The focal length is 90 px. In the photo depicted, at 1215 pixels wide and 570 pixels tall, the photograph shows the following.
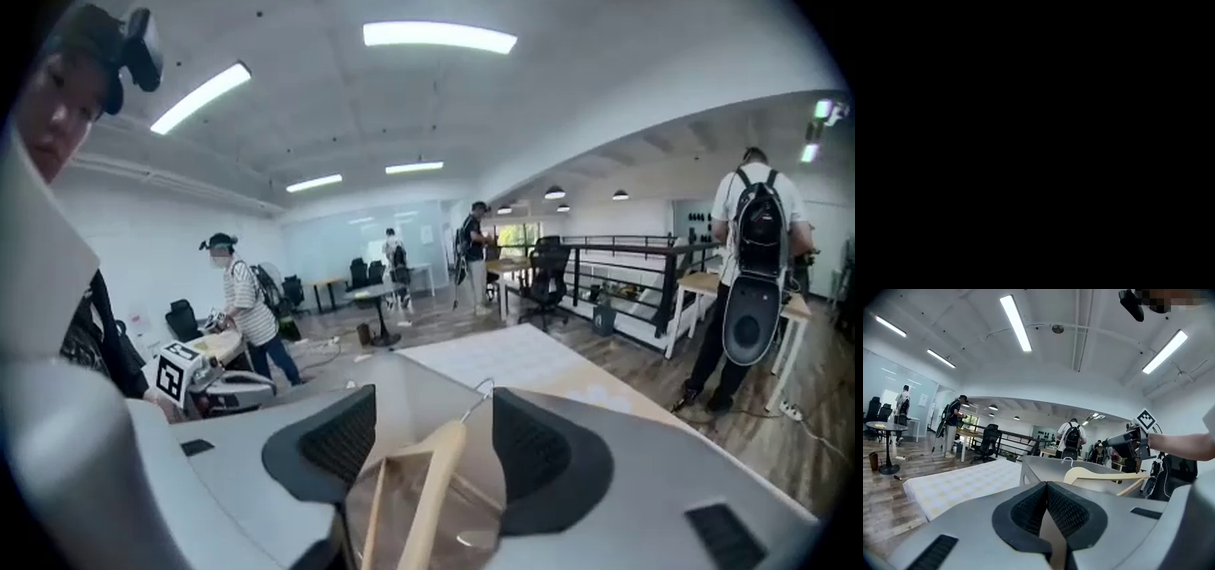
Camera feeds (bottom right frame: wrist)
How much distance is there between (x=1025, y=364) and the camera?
3581mm

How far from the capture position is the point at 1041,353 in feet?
9.861

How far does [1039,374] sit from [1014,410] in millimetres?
3090

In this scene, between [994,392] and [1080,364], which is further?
[994,392]

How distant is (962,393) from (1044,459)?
244.39 inches

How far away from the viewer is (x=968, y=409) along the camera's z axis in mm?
6040

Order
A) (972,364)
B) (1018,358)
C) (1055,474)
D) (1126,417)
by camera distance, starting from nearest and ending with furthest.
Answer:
(1055,474), (1126,417), (1018,358), (972,364)

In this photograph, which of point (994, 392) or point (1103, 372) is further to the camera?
point (994, 392)

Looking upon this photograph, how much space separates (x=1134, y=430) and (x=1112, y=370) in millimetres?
3822

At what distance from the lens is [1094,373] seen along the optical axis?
2.953m

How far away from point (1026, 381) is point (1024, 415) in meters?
2.500

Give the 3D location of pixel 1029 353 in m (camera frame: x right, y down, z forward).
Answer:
(-0.375, -2.900, 3.131)

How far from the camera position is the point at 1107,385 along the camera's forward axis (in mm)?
2826

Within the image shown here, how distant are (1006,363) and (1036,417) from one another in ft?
10.390

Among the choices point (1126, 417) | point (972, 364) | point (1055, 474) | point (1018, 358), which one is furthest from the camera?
point (972, 364)

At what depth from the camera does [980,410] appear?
6.081 m

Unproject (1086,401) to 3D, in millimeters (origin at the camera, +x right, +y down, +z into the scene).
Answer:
(1592, -972, 2972)

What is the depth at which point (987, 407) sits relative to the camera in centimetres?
598.6

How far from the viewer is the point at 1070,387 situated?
3143mm

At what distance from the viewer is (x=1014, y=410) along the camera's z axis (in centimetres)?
592.5

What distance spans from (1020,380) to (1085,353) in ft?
8.235

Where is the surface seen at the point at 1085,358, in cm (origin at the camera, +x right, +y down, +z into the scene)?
(144.3, -229.1, 248.8)

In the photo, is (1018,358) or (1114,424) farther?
(1114,424)
